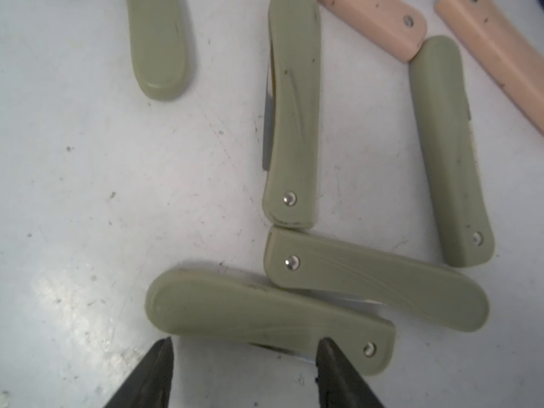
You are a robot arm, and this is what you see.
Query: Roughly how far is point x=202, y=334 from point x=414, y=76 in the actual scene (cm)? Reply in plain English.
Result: A string stretched from point x=202, y=334 to point x=414, y=76 would measure 14.0 centimeters.
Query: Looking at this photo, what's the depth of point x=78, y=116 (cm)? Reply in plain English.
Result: The z-distance from the camera to point x=78, y=116 is 10.0 centimeters.
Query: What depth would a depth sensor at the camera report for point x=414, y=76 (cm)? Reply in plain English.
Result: The camera is separated from point x=414, y=76 by 13.3 centimeters.
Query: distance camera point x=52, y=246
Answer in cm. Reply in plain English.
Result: The distance between the camera and point x=52, y=246 comes out to 9.5 centimeters.
